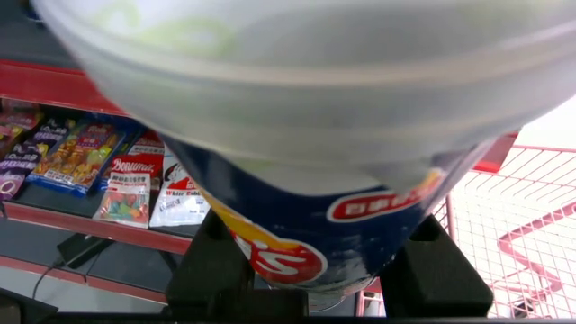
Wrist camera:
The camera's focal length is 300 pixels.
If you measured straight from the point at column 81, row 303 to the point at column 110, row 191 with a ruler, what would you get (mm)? 594 millimeters or so.
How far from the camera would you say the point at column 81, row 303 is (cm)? About 100.7 centimeters.
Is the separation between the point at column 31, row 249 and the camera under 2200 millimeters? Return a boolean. True
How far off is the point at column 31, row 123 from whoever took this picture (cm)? 81.8 centimeters, roughly.
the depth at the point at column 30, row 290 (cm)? It's 100.3 centimeters away.
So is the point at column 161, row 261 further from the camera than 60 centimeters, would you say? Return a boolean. True
